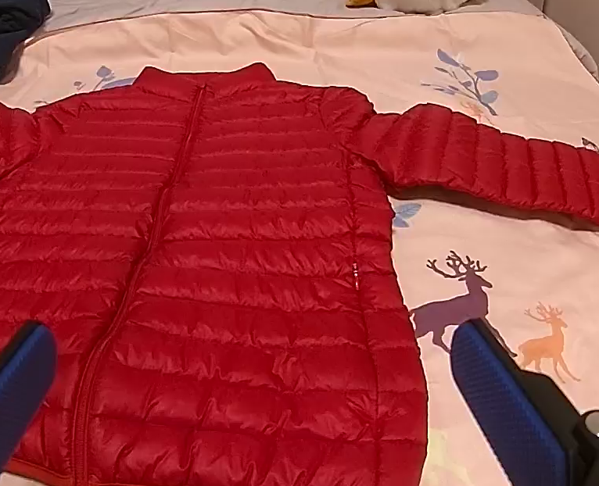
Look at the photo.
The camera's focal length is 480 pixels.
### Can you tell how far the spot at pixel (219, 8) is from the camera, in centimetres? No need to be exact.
approximately 75 centimetres

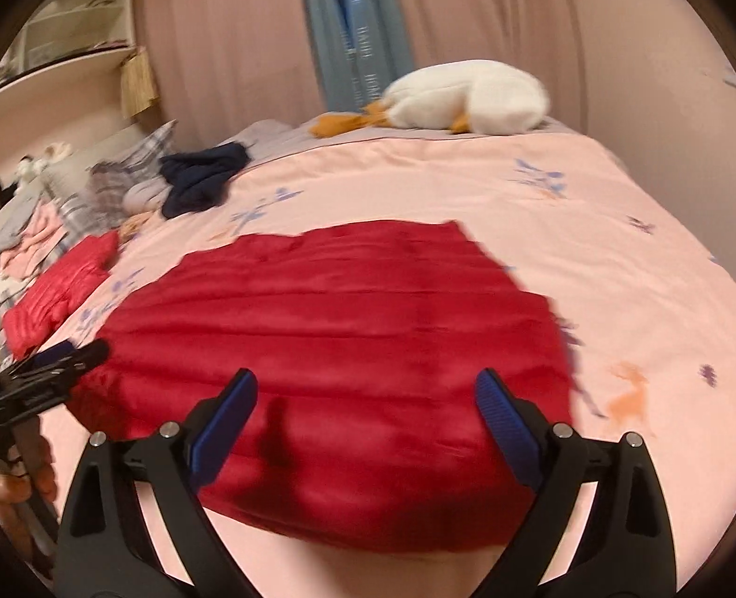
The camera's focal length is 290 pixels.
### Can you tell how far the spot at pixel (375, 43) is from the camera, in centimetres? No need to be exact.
approximately 92 centimetres

